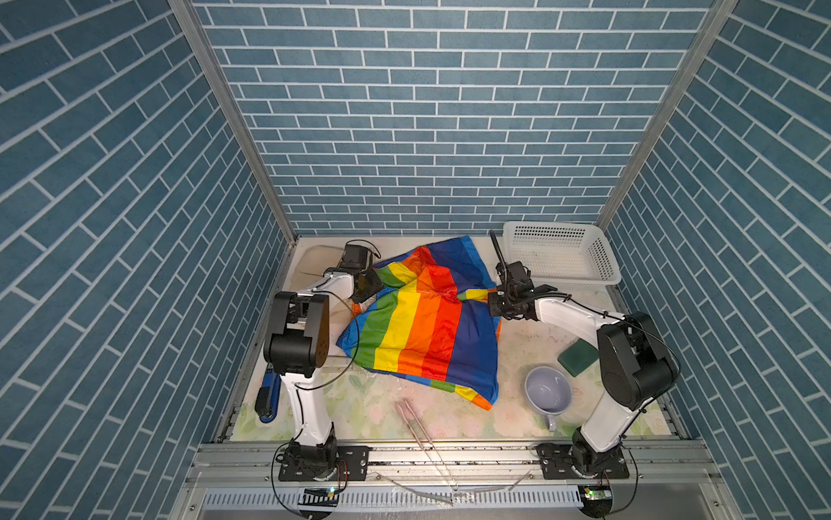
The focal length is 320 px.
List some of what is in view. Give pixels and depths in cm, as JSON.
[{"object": "blue stapler", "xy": [267, 398], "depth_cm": 80.0}, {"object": "lavender mug", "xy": [548, 389], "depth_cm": 86.1}, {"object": "white plastic basket", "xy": [568, 255], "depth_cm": 119.4}]
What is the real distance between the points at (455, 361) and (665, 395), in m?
0.61
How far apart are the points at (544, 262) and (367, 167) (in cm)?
70.9
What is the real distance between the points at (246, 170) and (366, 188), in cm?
37.2
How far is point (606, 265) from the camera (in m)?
1.06
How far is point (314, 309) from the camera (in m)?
0.55
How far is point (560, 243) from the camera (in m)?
1.18
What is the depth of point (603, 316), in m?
0.55
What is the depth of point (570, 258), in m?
1.18
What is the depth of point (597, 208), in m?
1.19
